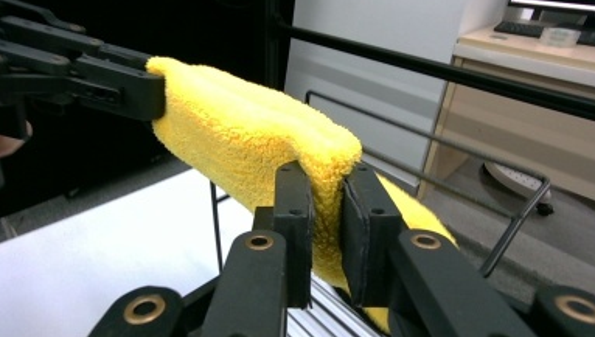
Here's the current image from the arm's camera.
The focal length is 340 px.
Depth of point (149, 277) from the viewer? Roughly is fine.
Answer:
Around 0.44 metres.
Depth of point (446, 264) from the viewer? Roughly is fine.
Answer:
Around 0.06 metres.
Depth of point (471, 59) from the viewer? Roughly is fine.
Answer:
Around 1.18 metres.
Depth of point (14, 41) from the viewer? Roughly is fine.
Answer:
Around 0.18 metres.
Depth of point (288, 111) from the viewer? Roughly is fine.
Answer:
Around 0.13 metres.
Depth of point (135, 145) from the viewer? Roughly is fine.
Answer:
Around 1.57 metres.
